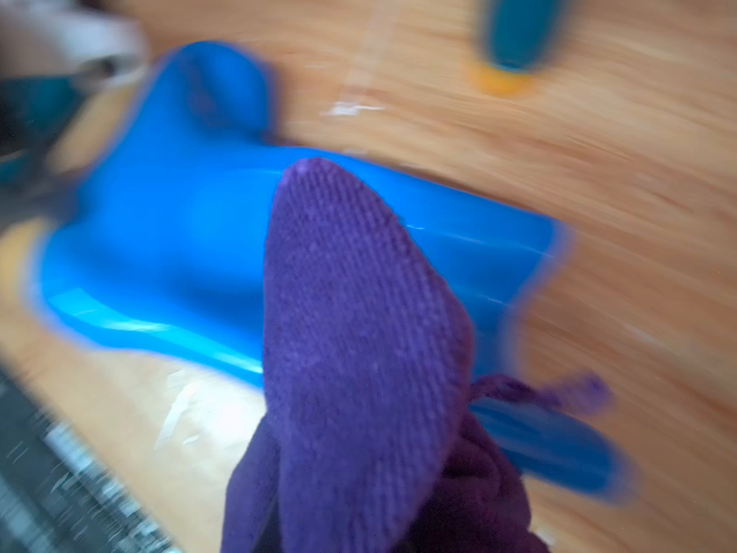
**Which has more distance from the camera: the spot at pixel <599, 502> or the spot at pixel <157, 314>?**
Measured from the camera, the farther of the spot at pixel <157, 314> and the spot at pixel <599, 502> is the spot at pixel <599, 502>.

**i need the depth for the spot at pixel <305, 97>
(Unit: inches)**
The depth of the spot at pixel <305, 97> is 11.5in.

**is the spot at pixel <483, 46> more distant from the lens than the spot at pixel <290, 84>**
no

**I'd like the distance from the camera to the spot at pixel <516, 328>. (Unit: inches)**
As far as I can tell, the spot at pixel <516, 328> is 8.9in from the camera.

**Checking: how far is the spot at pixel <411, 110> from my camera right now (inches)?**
The spot at pixel <411, 110> is at a depth of 10.9in.

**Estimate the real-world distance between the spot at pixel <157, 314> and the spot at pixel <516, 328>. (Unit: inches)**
The spot at pixel <157, 314> and the spot at pixel <516, 328> sit about 8.8in from each other.

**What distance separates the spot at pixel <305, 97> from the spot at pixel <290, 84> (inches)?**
Measured in 3D, the distance from the spot at pixel <305, 97> to the spot at pixel <290, 84> is 0.9in.

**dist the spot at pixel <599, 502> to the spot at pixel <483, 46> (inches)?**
Between the spot at pixel <599, 502> and the spot at pixel <483, 46>, the distance is 12.0in.

